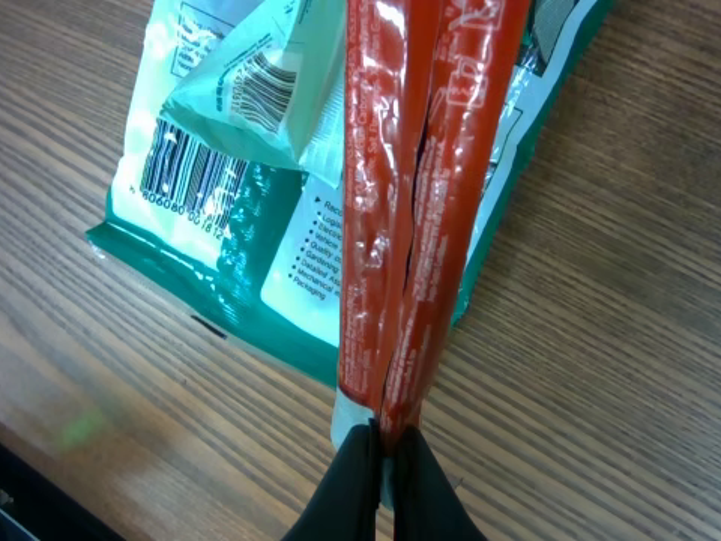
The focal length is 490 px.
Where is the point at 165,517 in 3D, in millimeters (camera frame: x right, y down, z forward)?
(-108, 137, 275)

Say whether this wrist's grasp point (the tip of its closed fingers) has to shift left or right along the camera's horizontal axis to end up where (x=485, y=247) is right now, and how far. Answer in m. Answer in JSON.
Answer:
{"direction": "right", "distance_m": 0.032}

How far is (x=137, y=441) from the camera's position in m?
0.263

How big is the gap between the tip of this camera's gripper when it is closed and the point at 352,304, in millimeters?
31

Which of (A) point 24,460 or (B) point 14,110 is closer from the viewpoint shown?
(B) point 14,110

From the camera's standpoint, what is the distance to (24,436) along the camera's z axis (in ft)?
1.017

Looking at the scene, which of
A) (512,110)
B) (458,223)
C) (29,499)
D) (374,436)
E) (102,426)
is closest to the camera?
(458,223)

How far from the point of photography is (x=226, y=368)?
0.218m

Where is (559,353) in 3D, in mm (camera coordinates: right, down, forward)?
(64, 27, 154)

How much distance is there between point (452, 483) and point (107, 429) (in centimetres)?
19.3

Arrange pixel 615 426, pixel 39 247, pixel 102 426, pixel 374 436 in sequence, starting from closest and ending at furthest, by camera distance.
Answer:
pixel 374 436
pixel 615 426
pixel 39 247
pixel 102 426

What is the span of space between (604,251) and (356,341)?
91mm

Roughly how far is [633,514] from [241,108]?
0.581 ft

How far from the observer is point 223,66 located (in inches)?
4.66

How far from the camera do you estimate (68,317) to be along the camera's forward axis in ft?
0.832

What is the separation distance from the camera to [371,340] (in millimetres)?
83

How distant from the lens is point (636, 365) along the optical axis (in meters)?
0.145

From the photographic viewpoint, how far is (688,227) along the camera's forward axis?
128 millimetres

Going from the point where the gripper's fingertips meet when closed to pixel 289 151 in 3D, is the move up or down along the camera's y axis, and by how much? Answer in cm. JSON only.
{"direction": "up", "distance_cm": 6.6}

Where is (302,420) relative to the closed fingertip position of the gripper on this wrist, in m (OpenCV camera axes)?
(-0.029, 0.029, 0.114)

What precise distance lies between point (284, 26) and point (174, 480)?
9.31 inches

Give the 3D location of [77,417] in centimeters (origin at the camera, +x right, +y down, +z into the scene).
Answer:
(-15.8, 8.2, 27.9)

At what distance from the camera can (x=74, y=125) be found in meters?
0.211

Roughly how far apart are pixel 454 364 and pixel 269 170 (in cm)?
9.1

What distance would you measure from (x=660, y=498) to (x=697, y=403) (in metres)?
0.037

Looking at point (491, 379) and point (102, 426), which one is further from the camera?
point (102, 426)

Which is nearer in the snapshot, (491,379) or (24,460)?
(491,379)
